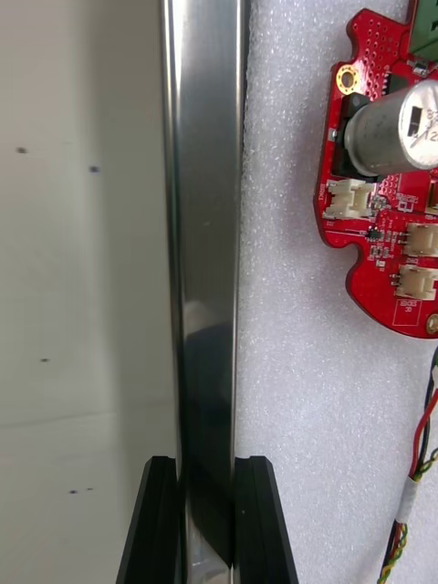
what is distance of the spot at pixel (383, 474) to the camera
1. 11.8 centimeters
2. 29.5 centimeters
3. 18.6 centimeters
3

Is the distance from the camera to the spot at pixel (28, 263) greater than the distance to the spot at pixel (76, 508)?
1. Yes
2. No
2

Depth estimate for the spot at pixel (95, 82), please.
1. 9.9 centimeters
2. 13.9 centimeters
1

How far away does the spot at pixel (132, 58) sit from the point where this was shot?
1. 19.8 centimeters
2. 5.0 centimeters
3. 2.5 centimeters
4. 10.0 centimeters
4

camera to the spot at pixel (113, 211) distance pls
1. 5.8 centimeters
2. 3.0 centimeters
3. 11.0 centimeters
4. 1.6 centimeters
3

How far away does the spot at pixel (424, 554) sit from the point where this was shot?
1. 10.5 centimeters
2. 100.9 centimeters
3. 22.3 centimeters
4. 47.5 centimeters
3

